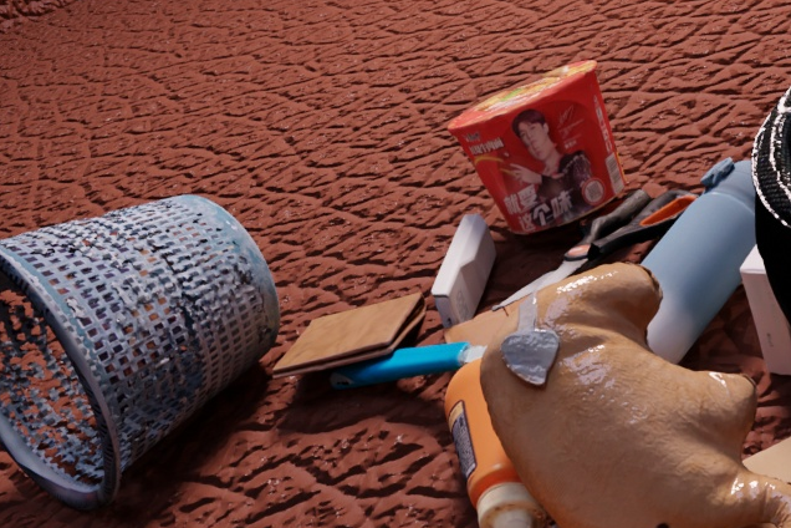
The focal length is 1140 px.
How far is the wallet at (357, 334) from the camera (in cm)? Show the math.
Opposite edges: (273, 376), (424, 292)
True size parallel to the image plane ≈ 13.8 cm
Apparent size = √((424 − 273)² + (376 − 292)²) = 173 px
Distance from the camera = focal length × true size / apparent size = 1140 × 13.8 / 173 = 90.9 cm
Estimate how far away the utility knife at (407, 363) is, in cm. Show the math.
Opposite edges: (330, 376), (484, 350)
True size parallel to the image plane ≈ 11.4 cm
Apparent size = √((484 − 330)² + (376 − 350)²) = 156 px
Distance from the camera = focal length × true size / apparent size = 1140 × 11.4 / 156 = 83.3 cm
